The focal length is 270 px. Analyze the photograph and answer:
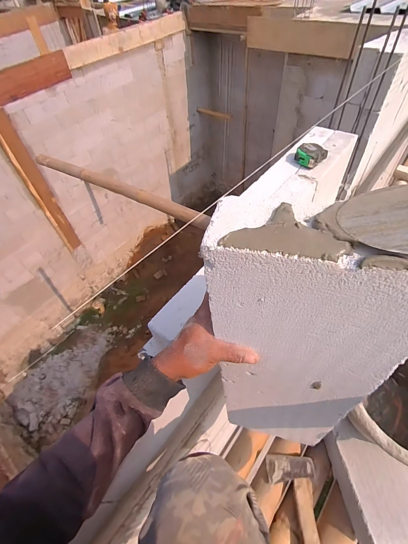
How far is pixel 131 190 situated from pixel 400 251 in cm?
149.2

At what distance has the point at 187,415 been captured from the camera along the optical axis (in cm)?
83.2

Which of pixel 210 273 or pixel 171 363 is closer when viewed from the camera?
pixel 210 273

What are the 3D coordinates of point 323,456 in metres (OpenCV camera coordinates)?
(0.269, 0.414, 0.610)

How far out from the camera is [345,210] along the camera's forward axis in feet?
0.747

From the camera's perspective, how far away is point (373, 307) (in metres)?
0.223

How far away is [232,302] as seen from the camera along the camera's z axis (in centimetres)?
27.4

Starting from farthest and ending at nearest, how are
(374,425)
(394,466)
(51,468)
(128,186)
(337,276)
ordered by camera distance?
1. (128,186)
2. (394,466)
3. (374,425)
4. (51,468)
5. (337,276)

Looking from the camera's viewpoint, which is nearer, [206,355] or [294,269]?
[294,269]

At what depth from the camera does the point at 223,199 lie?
262 mm

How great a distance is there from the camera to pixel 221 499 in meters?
0.272

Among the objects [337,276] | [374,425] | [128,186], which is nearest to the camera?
[337,276]

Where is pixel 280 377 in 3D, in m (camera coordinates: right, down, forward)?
(0.110, 0.152, 0.392)

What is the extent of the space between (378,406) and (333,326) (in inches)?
19.15

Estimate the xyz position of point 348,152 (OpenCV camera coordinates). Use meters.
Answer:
(0.474, -0.390, 0.892)

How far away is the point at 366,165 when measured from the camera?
128.2cm

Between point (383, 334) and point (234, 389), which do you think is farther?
point (234, 389)

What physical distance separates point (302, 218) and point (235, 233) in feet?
0.200

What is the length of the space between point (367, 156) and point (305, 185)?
73.2cm

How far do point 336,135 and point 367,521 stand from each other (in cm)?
99.9

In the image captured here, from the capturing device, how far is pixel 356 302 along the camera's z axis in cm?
22.4

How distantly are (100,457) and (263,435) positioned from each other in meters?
0.465

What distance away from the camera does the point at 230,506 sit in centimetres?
27.0
